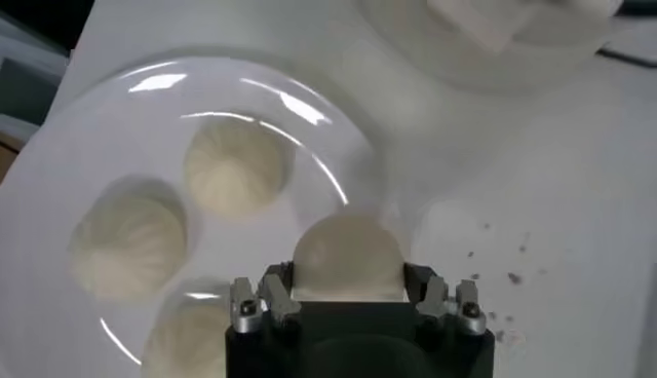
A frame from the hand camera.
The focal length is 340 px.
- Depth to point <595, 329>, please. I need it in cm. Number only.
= 34.5
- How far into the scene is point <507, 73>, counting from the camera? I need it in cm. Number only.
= 35.3
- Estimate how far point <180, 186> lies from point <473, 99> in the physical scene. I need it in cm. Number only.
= 29.5
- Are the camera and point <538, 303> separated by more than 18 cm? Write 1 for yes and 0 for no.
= 1
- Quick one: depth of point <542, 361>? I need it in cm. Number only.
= 33.5
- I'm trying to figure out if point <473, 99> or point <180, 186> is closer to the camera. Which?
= point <180, 186>
